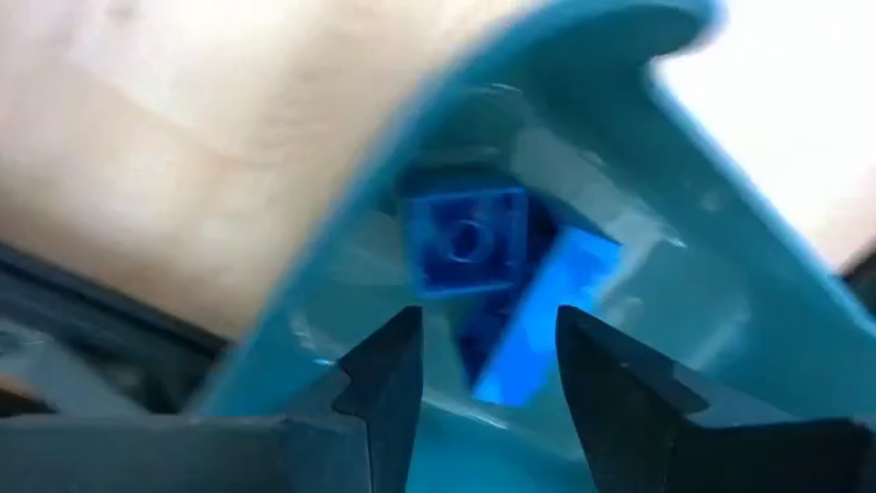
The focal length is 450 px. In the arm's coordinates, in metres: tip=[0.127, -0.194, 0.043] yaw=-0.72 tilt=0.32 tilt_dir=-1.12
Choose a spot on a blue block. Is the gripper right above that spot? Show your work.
Blue block: at (463, 206)
Where the gripper would land: (441, 262)
Offset right in the picture: about 0.008 m
Offset up in the picture: about 0.018 m
Picture right, in the arm's axes = (cos(yaw), sin(yaw)) = (cos(-0.72), sin(-0.72)) = (0.752, -0.659)
Picture up, in the arm's axes = (-sin(yaw), cos(yaw)) = (0.659, 0.752)
Move = offset right * picture right + offset up * picture up = 0.008 * (0.752, -0.659) + 0.018 * (0.659, 0.752) = (0.018, 0.008) m
Goal = tip + move = (0.127, -0.194) + (0.018, 0.008) = (0.145, -0.186) m
Distance to move = sqrt(0.018^2 + 0.008^2) = 0.01970 m
Lined up (within 0.02 m)? 0.01970 < 0.02, so yes
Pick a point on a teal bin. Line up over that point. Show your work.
Teal bin: at (555, 108)
Where the gripper would land: (441, 262)
Offset right in the picture: about 0.043 m
Offset up in the picture: about 0.043 m
Picture right, in the arm's axes = (cos(yaw), sin(yaw)) = (cos(-0.72), sin(-0.72)) = (0.752, -0.659)
Picture up, in the arm's axes = (-sin(yaw), cos(yaw)) = (0.659, 0.752)
Move = offset right * picture right + offset up * picture up = 0.043 * (0.752, -0.659) + 0.043 * (0.659, 0.752) = (0.061, 0.004) m
Goal = tip + move = (0.127, -0.194) + (0.061, 0.004) = (0.188, -0.190) m
Distance to move = sqrt(0.061^2 + 0.004^2) = 0.061 m
Already lined up (within 0.02 m)? 0.061 >= 0.02, so no
